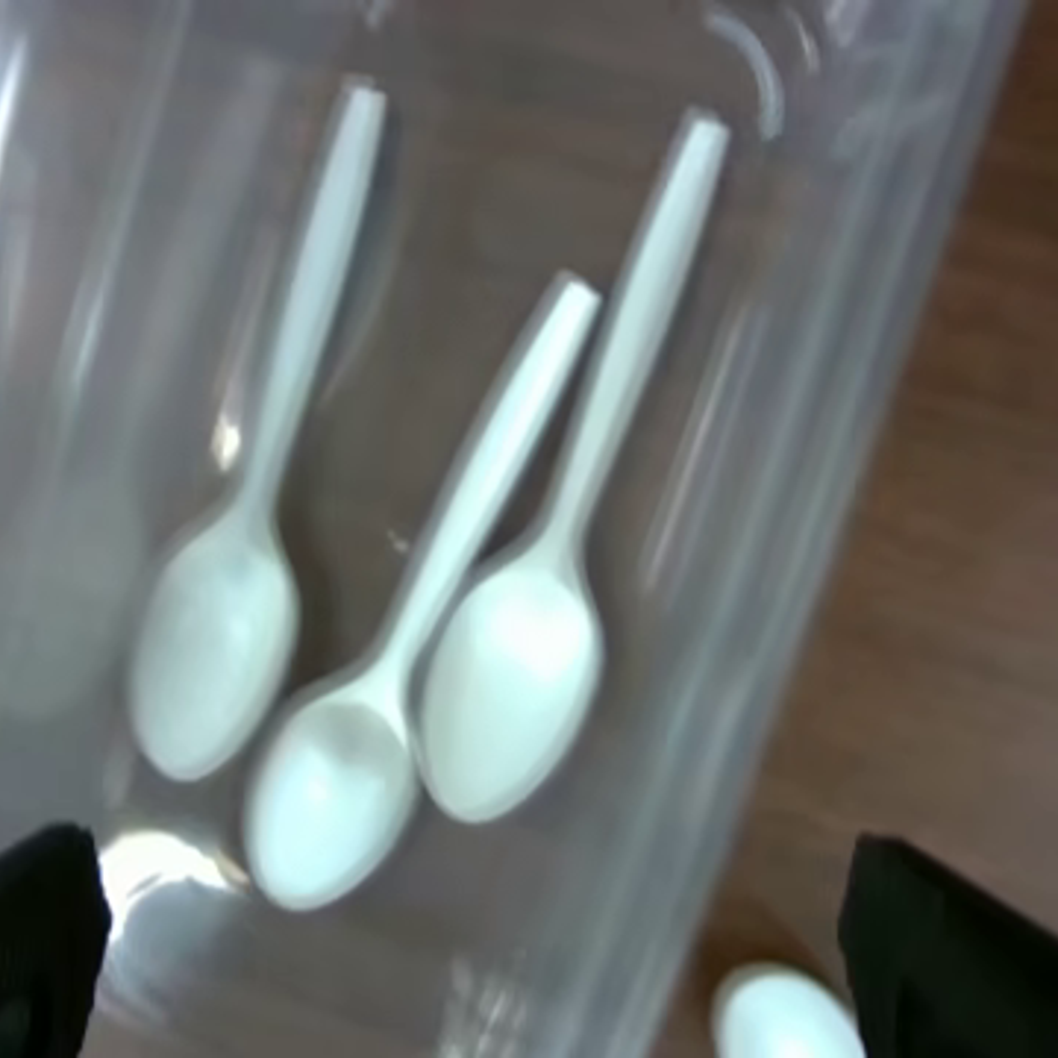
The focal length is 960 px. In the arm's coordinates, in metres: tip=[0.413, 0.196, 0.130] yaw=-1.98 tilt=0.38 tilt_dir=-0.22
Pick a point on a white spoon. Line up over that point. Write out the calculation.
White spoon: at (333, 792)
Spot straight below the gripper: (513, 648)
Gap right in the picture ≈ -0.043 m
Gap up in the picture ≈ -0.036 m
Picture right, in the arm's axes = (cos(yaw), sin(yaw)) = (cos(-1.98), sin(-1.98)) = (-0.398, -0.917)
Picture up, in the arm's axes = (-sin(yaw), cos(yaw)) = (0.917, -0.398)
Move = gap right × picture right + gap up × picture up = -0.043 × (-0.398, -0.917) + (-0.036) × (0.917, -0.398) = (-0.016, 0.054) m
New position = tip + move = (0.413, 0.196) + (-0.016, 0.054) = (0.397, 0.250) m
Distance to move = √((-0.016)² + 0.054²) = 0.056 m
Lined up already (within 0.02 m)? 0.056 ≥ 0.02, so no
